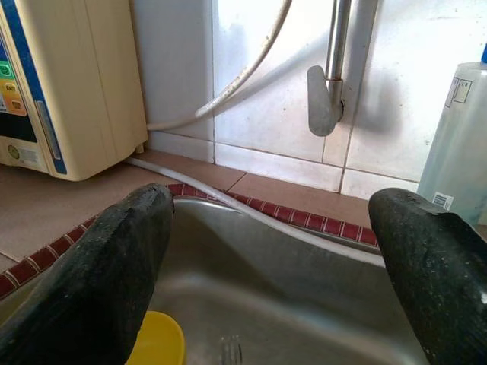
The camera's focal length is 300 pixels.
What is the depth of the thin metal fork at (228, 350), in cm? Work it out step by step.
True span ~ 2.2 cm
Edges: (221, 350), (240, 350)
Span in pixels = 240 - 221 = 19 px
Distance = focal length * true span / span in pixels = 300 * 2.2 / 19 = 34.7 cm
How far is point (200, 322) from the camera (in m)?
0.385
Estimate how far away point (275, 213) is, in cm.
36.1
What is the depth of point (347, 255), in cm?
31.4
